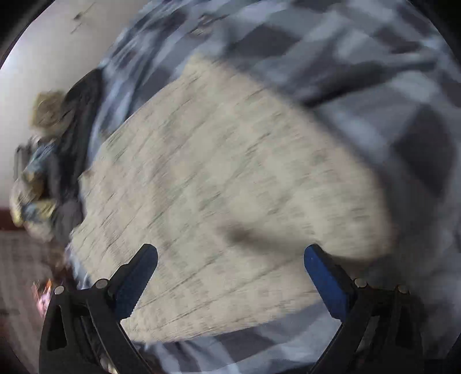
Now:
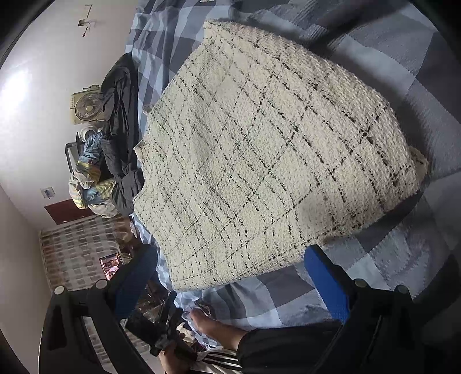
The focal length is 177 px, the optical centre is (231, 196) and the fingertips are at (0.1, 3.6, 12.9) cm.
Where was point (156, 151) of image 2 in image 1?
[104, 185]
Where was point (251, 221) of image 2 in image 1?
[215, 282]
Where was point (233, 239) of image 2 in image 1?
[190, 298]
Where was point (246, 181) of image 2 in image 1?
[212, 243]
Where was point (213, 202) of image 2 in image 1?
[167, 257]
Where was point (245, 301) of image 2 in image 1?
[197, 356]
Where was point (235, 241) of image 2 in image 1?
[192, 300]
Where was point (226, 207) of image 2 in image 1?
[183, 265]
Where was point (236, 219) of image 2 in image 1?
[195, 278]
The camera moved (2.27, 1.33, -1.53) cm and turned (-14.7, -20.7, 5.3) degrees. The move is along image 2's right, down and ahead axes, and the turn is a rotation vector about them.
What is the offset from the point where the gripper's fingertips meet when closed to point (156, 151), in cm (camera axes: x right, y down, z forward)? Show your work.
Match in image 1: (104, 185)
Lens distortion: too large to triangulate
Estimated depth ≈ 28.2 cm
Right of the camera ≈ -13.0 cm
Down from the camera ≈ -7.8 cm
Offset = (right, down, depth) - fingertips = (-13.0, -7.8, 28.2) - (0.1, 3.6, 12.9) = (-13.1, -11.4, 15.3) cm
Between the fingers? no
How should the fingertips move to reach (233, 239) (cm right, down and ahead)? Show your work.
Match in image 1: (190, 298)
Lens distortion: too large to triangulate
Estimated depth ≈ 19.1 cm
Right of the camera ≈ 0.2 cm
Down from the camera ≈ 4.8 cm
Offset = (right, down, depth) - fingertips = (0.2, 4.8, 19.1) - (0.1, 3.6, 12.9) = (0.1, 1.2, 6.2) cm
Between the fingers? no
